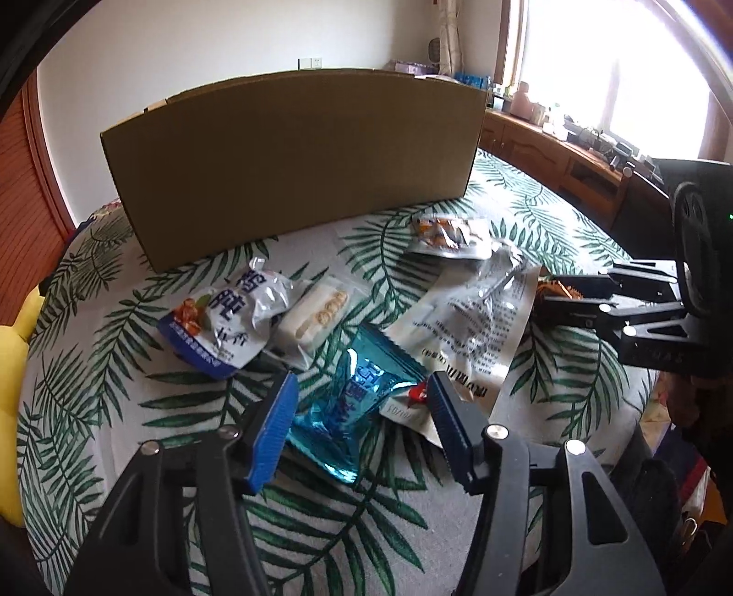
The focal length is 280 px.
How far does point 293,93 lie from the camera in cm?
13.2

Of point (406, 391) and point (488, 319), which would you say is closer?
point (406, 391)

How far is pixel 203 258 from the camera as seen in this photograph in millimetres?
192

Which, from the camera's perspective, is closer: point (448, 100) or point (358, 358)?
point (358, 358)

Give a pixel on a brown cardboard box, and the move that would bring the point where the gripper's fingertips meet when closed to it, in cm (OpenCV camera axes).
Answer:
(293, 165), offset (-4.8, -13.0, 4.3)

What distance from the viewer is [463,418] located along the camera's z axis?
8.0cm

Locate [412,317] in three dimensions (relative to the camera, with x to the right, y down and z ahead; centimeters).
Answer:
(2.6, 0.7, 15.1)

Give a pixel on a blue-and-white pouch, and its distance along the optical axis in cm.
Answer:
(220, 321), 13.6 cm

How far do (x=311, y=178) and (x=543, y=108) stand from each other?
65.15 inches

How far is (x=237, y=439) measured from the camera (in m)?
0.068

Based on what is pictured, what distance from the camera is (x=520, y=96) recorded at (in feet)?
3.555

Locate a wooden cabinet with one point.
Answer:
(550,151)

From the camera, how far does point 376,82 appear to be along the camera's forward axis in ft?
0.480

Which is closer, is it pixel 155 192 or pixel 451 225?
pixel 155 192

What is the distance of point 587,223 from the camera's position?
0.934 ft

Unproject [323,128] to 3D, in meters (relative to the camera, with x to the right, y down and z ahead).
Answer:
(-0.027, -0.118, 0.161)

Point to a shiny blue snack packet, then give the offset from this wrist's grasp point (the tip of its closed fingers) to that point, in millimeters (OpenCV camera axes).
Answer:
[353,404], offset (-4, 5, -22)

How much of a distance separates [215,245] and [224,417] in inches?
5.18

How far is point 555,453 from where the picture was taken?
62mm

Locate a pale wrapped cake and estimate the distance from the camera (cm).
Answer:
[316,317], 14.4 cm

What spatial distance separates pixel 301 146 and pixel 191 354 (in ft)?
0.475

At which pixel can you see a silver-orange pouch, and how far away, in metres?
(449, 234), 0.196 metres

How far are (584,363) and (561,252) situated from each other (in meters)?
0.133
